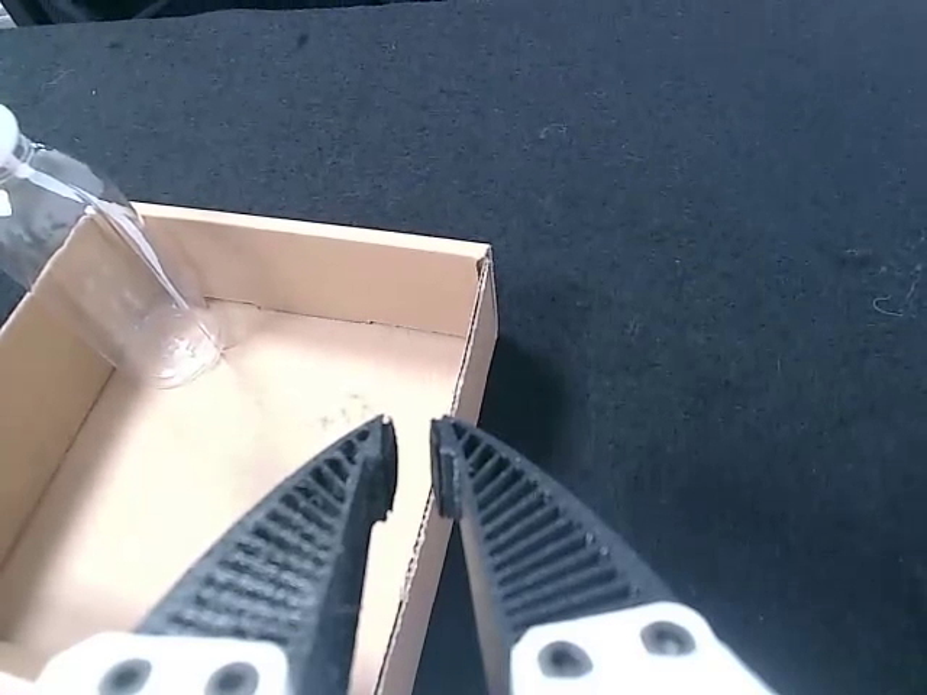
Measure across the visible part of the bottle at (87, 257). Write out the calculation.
Physical size ≈ 3.9 cm
Edge pixels: (47, 304), (131, 206)
Apparent size = √((131 − 47)² + (304 − 206)²) = 129 px
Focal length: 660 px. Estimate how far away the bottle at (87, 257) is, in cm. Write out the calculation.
Distance = focal length × physical size / apparent size = 660 × 3.9 / 129 = 20.0 cm
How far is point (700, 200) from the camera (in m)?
0.263
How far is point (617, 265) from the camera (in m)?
0.253
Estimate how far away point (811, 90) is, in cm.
28.5
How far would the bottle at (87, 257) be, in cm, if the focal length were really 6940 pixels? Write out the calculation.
Distance = focal length × physical size / apparent size = 6940 × 3.9 / 129 = 209.8 cm
